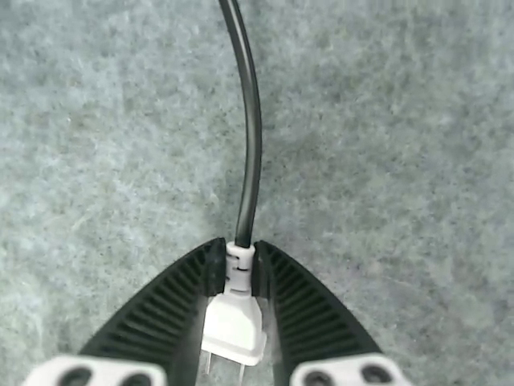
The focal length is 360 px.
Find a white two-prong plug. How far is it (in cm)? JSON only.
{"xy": [234, 337], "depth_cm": 12.3}
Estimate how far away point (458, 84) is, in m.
0.118
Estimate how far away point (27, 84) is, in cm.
12.1
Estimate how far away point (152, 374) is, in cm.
7.2
